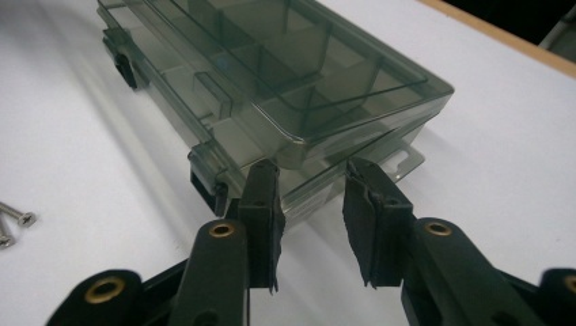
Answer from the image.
Operator: Please tell me the depth of the surface at (272, 213) as seen from the camera.
Robot: 7.3 centimetres
Operator: Which of these is closer to the viewer: the surface at (254, 208) or the surface at (405, 178)?
Robot: The surface at (254, 208)
Operator: Please determine how far apart the surface at (18, 170) and the surface at (557, 29) are.
Robot: 175.4 centimetres
